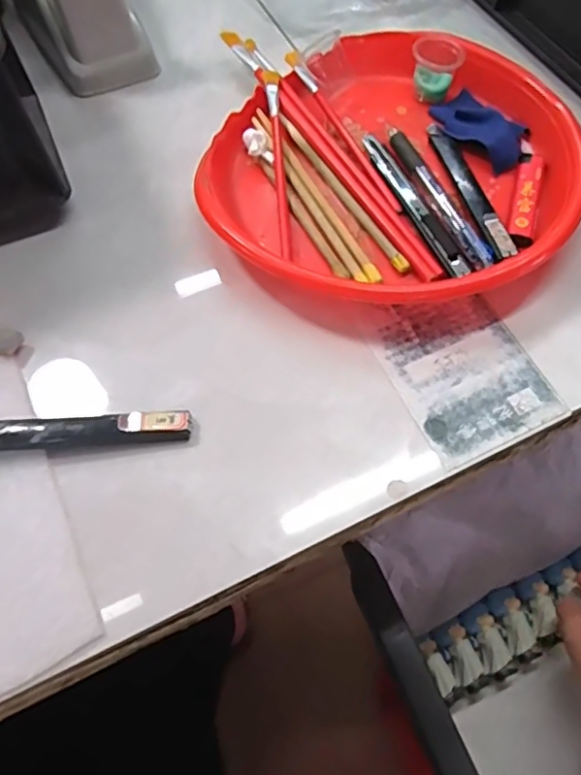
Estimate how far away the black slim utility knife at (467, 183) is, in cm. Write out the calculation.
Opposite edges: (431, 124), (510, 258)
Real span parallel to the image plane ~ 10.5 cm
Apparent span = sqrt((510 - 431)**2 + (258 - 124)**2) = 156 px
Focal length ~ 580 px
Depth = focal length * real span / apparent span = 580 * 10.5 / 156 = 39.0 cm
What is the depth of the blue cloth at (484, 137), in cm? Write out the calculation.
Opposite edges: (434, 104), (514, 168)
Real span parallel to the image plane ~ 7.5 cm
Apparent span = sqrt((514 - 434)**2 + (168 - 104)**2) = 102 px
Depth = focal length * real span / apparent span = 580 * 7.5 / 102 = 42.6 cm
